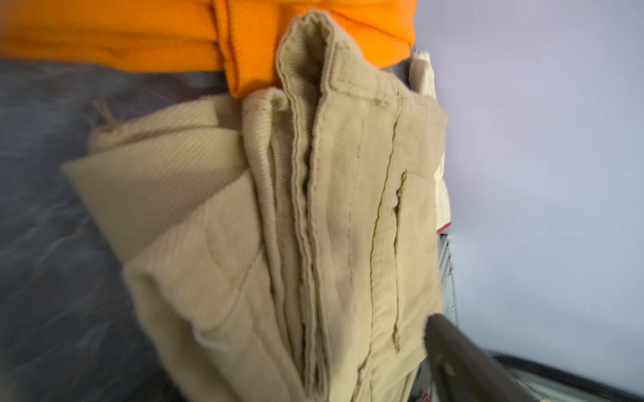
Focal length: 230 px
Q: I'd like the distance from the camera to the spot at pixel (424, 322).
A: 20.5 cm
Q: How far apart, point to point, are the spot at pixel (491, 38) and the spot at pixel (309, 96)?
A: 37.5 cm
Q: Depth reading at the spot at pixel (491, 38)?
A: 31.5 cm
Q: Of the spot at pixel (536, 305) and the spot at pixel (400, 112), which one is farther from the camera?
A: the spot at pixel (536, 305)
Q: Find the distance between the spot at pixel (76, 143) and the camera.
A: 6.8 cm
